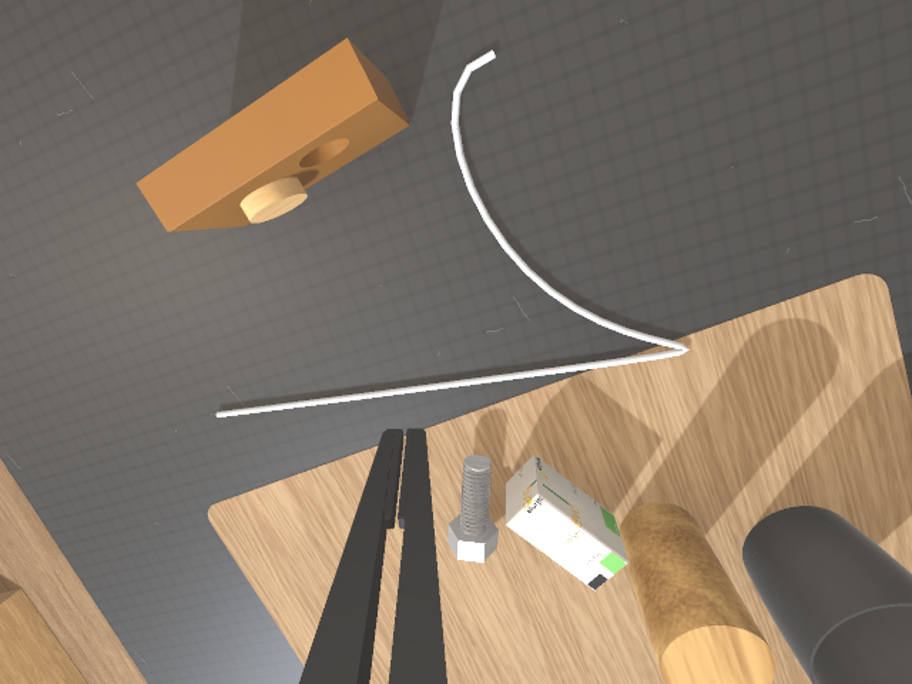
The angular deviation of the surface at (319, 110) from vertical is 90°.
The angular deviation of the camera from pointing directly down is 18°.
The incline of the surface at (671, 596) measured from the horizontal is 90°.
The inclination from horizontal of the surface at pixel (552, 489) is 90°.
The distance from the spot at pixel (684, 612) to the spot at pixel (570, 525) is 2.2in.
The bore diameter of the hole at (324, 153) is 0.9in.
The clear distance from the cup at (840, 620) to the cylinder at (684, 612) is 0.8in.
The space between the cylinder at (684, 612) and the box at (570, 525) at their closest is 0.3in.
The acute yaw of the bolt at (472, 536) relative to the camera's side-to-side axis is 87°.
